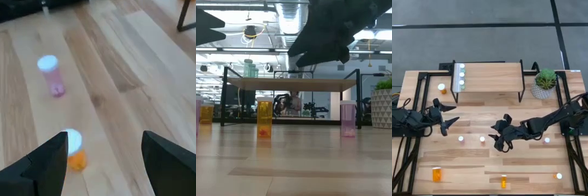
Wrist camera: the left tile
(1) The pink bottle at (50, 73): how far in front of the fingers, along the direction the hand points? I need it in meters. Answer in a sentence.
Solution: The axial distance from the jaws to the pink bottle at (50, 73) is 0.158 m.
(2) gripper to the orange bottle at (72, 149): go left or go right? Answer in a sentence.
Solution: To line up with the orange bottle at (72, 149), the gripper must shift left.
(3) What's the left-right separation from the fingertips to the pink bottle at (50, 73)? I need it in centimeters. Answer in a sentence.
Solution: With respect to the gripper tips, the lateral displacement of the pink bottle at (50, 73) is 5.9 cm to the left.
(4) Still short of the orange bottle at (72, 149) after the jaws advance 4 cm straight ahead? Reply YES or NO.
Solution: YES
